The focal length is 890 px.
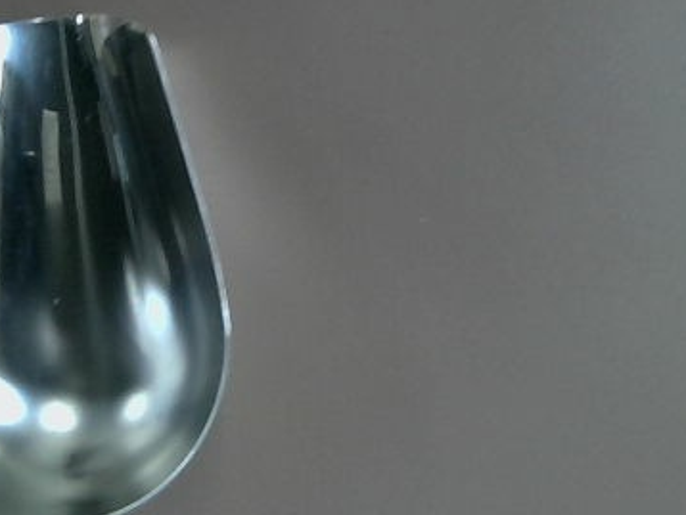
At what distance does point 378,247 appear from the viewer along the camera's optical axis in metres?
0.283

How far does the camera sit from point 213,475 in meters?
0.287

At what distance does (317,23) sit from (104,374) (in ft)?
0.416

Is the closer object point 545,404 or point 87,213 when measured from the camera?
point 87,213

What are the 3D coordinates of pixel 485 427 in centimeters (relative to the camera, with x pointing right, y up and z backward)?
(4.4, -5.4, -28.9)

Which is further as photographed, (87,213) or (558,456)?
(558,456)

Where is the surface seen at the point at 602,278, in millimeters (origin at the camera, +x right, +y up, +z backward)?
(80, -6, -287)

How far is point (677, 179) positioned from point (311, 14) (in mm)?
124

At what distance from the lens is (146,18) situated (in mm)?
273

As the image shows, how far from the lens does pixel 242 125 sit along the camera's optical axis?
0.910ft

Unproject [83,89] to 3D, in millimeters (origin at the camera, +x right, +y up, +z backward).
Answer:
(-79, 51, -261)

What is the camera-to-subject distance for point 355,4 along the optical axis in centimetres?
27.6

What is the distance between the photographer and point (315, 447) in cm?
28.8

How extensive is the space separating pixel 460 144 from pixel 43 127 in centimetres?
12.9

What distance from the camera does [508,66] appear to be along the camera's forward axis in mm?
279

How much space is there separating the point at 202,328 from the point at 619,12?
0.162 m

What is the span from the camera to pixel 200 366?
0.272 metres

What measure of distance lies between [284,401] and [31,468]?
8.0 centimetres

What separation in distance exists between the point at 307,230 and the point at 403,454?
7.7 cm

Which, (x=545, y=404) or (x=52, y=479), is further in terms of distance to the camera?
(x=545, y=404)

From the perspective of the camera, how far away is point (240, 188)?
27.9cm
